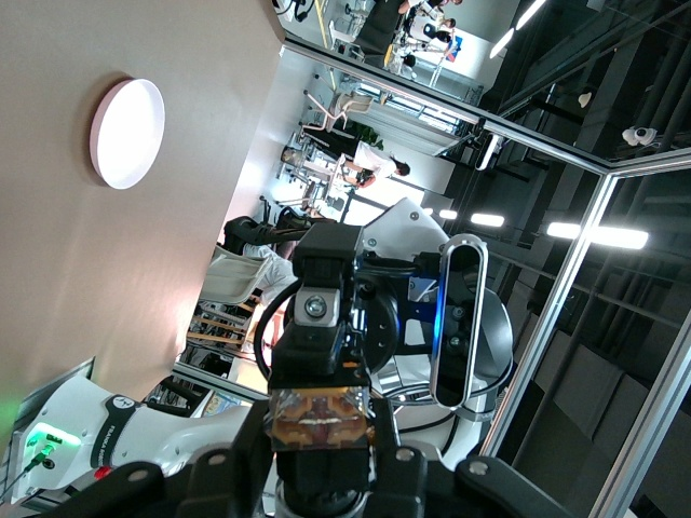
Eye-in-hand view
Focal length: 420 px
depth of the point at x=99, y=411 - 738 mm
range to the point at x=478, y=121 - 1237 mm
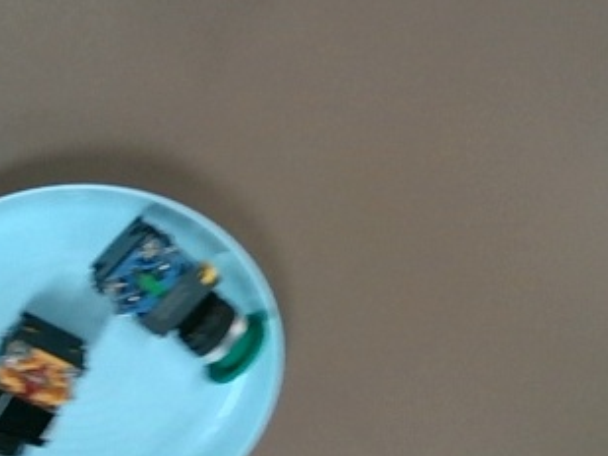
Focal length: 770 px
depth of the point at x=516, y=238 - 404 mm
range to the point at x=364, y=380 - 408 mm
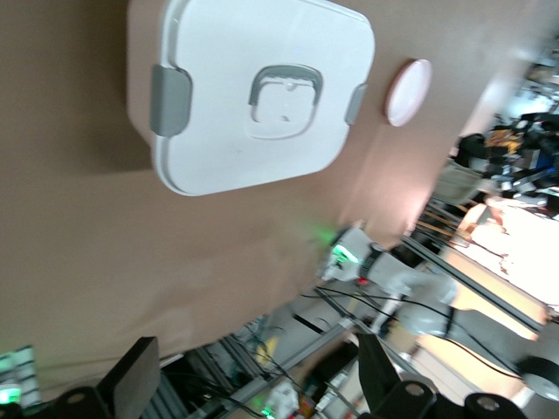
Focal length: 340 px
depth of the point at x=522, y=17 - 1217 mm
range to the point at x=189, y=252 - 683 mm
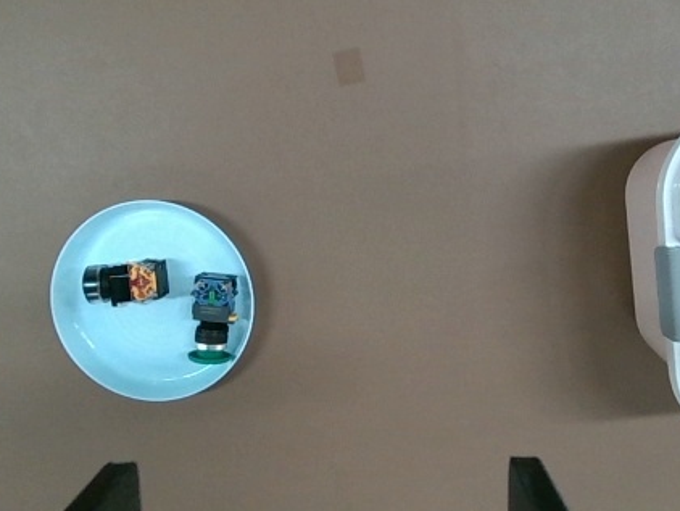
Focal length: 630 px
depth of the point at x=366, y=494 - 603 mm
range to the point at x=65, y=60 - 563 mm
